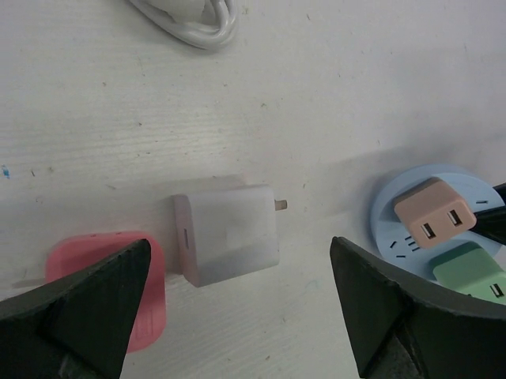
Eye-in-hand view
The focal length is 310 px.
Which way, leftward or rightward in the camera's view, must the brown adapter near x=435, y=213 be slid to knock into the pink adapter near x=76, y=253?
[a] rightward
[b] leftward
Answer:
[b] leftward
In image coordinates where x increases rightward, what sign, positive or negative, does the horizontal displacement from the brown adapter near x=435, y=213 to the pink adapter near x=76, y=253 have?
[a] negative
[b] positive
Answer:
[a] negative
